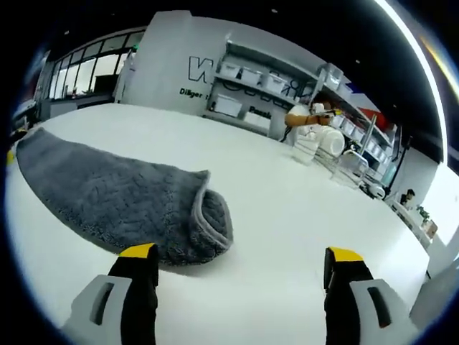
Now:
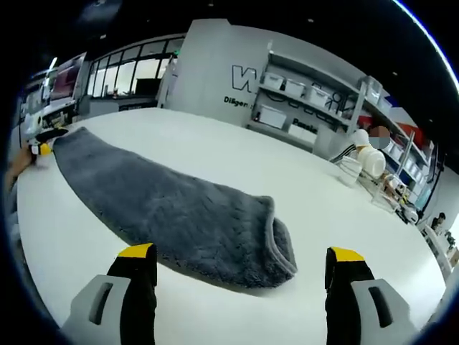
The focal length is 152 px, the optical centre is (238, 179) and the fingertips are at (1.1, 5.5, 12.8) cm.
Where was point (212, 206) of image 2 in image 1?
[143, 182]
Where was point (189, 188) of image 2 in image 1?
[126, 169]
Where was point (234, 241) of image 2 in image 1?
[160, 213]
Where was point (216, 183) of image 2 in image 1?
[154, 163]
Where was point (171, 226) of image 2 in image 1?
[101, 203]
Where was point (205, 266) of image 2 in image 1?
[127, 239]
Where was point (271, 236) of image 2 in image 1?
[199, 205]
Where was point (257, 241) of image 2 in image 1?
[185, 213]
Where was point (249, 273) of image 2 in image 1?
[171, 246]
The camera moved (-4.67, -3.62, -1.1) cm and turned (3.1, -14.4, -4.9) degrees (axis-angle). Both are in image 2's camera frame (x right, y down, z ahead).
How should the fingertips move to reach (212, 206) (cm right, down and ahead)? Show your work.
In image 1: (143, 182)
Lens distortion: too large to triangulate
Depth by eye ≈ 23.4 cm
Right of the camera = (x - centre x) · depth / focal length = (212 - 238) · 23.4 / 152 = -4.0 cm
Down from the camera = (y - centre y) · depth / focal length = (206 - 179) · 23.4 / 152 = 4.2 cm
From the fingertips = (right, down, depth) - fingertips = (-4.0, 4.2, 23.4) - (1.1, 5.5, 12.8) = (-5.1, -1.3, 10.6) cm
Would closing now pinch that exact spot? no
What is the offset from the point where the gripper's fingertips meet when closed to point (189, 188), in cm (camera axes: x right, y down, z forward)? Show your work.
In image 1: (126, 169)
Lens distortion: too large to triangulate
Depth by eye ≈ 25.9 cm
Right of the camera ≈ -8.6 cm
Down from the camera ≈ 1.6 cm
From the fingertips = (right, down, depth) - fingertips = (-8.6, 1.6, 25.9) - (1.1, 5.5, 12.8) = (-9.7, -3.9, 13.1) cm
Would closing now pinch that exact spot? no
